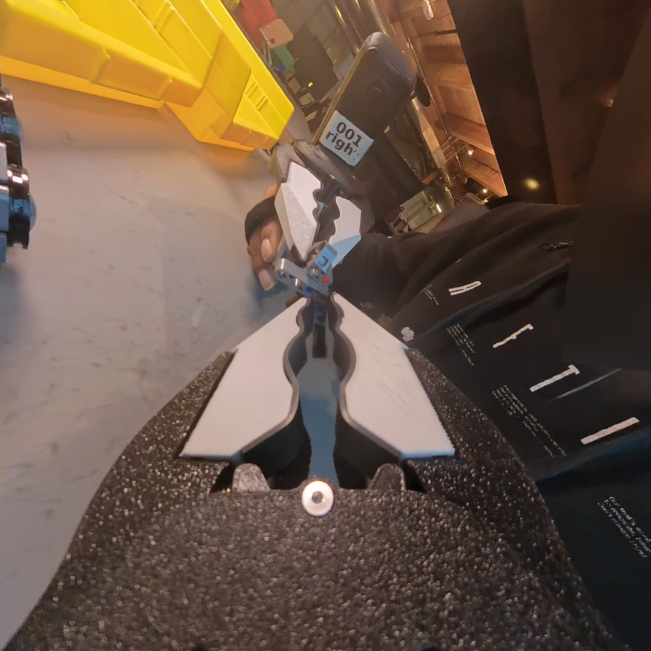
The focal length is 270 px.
whether pixel x=497, y=51 is farther from the viewer than pixel x=116, y=179
True or false? True.
camera to pixel x=566, y=101 distance pls 3006 millimeters.
What depth does the camera see pixel x=548, y=63 at? 2796 millimeters.
Please tell me the depth of pixel x=399, y=62 as seen from the camera. 188 millimeters.
